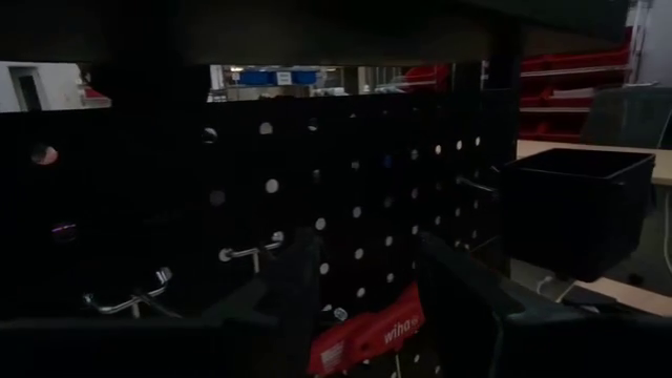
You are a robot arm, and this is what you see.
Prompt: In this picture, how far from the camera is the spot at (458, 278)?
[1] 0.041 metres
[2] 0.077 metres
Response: [2]

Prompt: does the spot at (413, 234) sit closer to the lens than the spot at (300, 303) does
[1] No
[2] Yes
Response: [1]

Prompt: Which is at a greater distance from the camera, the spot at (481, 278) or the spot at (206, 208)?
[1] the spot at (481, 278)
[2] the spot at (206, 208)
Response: [2]

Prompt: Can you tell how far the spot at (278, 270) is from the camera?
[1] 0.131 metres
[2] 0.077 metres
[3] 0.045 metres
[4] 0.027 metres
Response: [2]

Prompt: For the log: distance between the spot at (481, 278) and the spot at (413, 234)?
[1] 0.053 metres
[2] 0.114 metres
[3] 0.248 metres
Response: [3]

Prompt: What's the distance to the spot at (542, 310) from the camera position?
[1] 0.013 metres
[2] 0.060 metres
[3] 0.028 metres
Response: [2]

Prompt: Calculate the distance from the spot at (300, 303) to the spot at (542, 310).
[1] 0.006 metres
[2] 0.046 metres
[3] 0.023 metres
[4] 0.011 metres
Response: [2]

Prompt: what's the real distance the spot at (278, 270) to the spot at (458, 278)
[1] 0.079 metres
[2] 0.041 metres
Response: [2]

